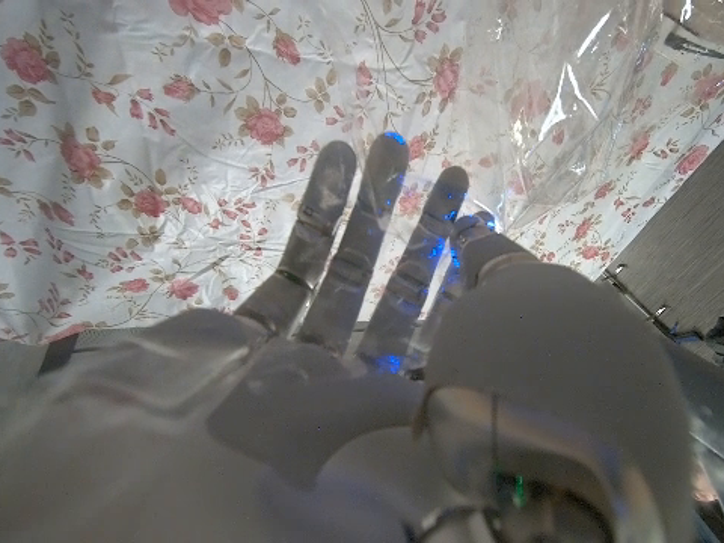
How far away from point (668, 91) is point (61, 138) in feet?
3.892

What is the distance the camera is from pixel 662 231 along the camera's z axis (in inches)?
60.51

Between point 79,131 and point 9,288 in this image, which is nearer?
point 79,131

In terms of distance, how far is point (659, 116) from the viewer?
0.748 m

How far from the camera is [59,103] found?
0.542 metres

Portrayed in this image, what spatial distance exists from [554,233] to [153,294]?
1047mm

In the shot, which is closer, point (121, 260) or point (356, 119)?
point (356, 119)

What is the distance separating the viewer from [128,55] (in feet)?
1.676

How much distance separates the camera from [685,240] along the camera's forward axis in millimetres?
1468

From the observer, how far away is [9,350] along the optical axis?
122.3cm

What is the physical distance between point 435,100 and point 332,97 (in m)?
0.189

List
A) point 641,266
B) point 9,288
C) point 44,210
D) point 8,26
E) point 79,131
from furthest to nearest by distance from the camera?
point 641,266
point 9,288
point 44,210
point 79,131
point 8,26

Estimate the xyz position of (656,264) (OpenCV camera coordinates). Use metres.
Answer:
(1.540, -0.034, 1.585)

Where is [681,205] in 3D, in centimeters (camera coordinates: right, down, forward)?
(153.6, -29.3, 145.7)

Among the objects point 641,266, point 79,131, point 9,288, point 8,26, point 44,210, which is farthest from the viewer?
point 641,266

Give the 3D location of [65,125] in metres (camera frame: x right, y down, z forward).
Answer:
(-0.436, -0.199, 0.561)

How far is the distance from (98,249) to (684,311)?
2.289 metres

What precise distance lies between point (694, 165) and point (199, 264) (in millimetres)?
1284

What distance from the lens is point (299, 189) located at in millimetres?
699

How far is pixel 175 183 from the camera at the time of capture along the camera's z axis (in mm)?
632

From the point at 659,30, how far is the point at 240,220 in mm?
859

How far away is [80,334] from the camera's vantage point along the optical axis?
138.8 cm

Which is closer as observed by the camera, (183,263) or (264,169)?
(264,169)
